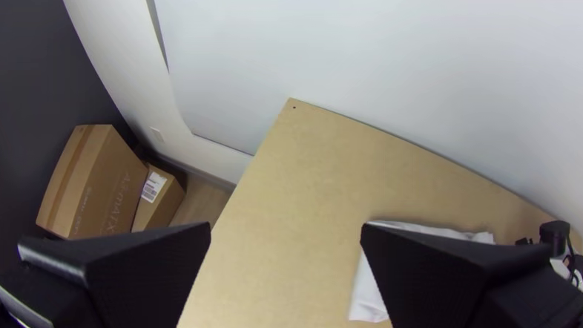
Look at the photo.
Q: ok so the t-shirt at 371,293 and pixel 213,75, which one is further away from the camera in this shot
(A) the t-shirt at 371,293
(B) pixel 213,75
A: B
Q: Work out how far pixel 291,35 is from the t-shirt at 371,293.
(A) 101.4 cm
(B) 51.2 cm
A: B
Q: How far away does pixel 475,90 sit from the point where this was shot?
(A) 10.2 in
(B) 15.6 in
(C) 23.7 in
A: B
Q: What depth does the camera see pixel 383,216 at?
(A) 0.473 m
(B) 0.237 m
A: A
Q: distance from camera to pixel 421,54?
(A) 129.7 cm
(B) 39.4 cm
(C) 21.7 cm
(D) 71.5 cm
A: B
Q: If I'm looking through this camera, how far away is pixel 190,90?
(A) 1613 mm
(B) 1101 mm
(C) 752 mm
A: C
